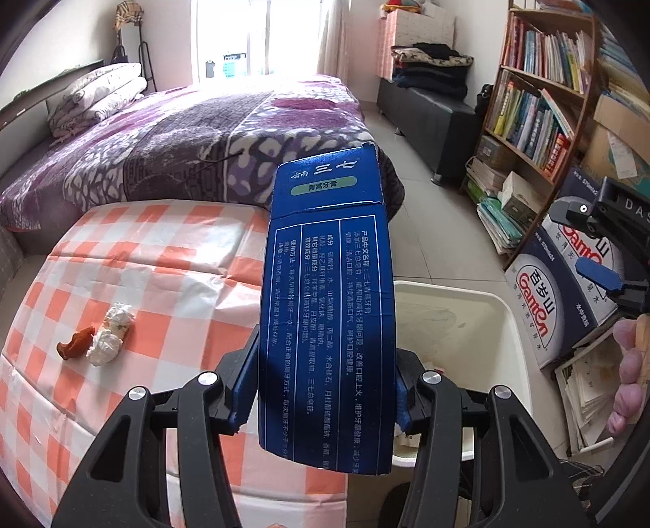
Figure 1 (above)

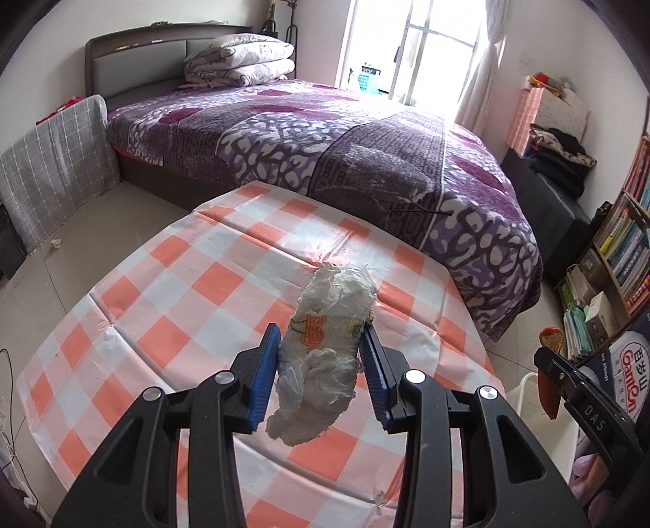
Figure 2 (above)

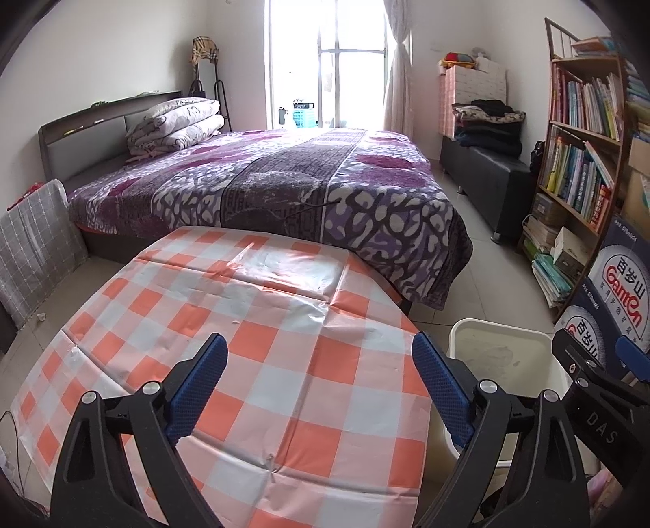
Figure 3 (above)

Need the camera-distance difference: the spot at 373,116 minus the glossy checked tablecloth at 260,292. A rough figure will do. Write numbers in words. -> sixty-nine inches
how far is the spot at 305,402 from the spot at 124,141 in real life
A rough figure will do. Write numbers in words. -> eighty-four inches
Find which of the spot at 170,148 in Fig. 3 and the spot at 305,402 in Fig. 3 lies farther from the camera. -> the spot at 170,148 in Fig. 3
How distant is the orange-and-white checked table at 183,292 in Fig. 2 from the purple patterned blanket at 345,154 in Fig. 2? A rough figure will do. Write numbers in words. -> sixteen inches
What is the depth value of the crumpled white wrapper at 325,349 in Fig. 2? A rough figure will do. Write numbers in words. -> four inches
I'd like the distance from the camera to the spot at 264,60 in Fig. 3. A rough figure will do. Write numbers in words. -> seventy-four inches
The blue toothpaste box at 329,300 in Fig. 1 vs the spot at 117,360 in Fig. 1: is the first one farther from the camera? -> no
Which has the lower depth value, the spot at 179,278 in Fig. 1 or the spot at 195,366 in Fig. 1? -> the spot at 195,366 in Fig. 1
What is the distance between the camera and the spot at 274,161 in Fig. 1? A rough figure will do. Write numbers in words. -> sixteen inches
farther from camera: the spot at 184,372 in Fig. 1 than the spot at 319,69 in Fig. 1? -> no
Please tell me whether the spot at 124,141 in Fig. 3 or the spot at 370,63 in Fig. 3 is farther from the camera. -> the spot at 370,63 in Fig. 3
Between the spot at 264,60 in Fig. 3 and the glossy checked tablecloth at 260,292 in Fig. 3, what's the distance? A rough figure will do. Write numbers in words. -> one hundred six inches
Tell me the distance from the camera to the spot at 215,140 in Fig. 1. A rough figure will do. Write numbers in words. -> sixteen inches
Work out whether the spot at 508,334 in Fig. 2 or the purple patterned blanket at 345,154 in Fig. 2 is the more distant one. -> the spot at 508,334 in Fig. 2
